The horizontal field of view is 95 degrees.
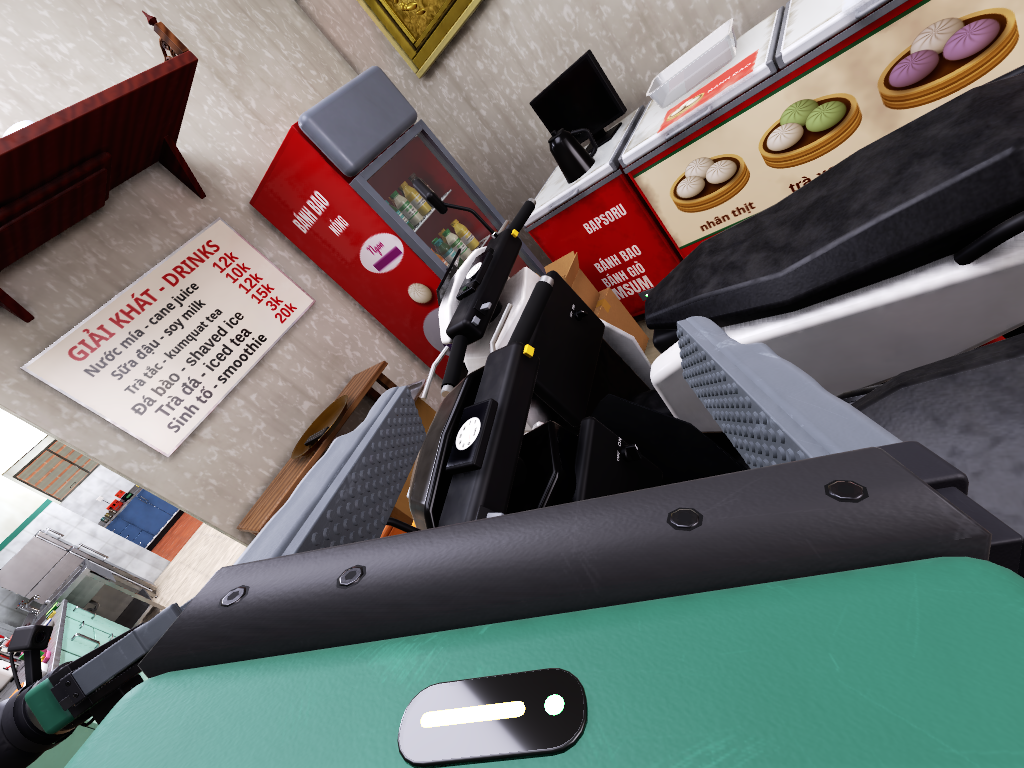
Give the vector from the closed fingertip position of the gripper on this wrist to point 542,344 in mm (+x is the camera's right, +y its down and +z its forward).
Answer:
(65, -100, 1017)

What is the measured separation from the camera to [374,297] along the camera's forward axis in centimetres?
232.5

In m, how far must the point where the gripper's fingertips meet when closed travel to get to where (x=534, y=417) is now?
1.074

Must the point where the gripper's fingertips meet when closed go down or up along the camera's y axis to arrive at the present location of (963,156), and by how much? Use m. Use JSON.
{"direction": "up", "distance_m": 0.317}

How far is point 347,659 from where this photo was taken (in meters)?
0.058

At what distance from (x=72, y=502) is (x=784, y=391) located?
1160.7cm

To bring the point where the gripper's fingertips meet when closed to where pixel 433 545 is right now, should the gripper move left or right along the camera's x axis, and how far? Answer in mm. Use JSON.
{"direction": "left", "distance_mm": 25}

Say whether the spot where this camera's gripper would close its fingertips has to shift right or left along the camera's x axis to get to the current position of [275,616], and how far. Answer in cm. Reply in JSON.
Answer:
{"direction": "left", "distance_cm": 4.7}

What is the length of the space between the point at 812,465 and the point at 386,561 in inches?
2.57

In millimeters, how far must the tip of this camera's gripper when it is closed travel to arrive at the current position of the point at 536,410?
1076

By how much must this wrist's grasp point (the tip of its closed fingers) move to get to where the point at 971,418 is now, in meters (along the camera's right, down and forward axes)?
(0.461, 0.036, 0.301)

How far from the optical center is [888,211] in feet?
2.324

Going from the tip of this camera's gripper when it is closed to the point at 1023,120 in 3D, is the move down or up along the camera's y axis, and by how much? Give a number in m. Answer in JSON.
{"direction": "up", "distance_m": 0.349}

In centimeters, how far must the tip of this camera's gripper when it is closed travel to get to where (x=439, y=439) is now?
55.8

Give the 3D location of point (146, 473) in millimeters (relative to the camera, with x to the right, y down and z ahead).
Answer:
(-1351, 331, 1744)

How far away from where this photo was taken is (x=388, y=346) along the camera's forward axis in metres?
2.520

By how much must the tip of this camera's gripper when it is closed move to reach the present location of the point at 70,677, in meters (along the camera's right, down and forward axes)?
(-0.422, 0.273, 0.253)

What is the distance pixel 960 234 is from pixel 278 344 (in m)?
2.250

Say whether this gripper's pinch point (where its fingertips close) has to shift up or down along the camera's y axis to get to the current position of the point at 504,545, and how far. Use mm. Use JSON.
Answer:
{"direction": "down", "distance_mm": 25}

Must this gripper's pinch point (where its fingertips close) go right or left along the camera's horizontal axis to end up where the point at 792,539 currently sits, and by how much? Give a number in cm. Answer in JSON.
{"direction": "right", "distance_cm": 2.2}
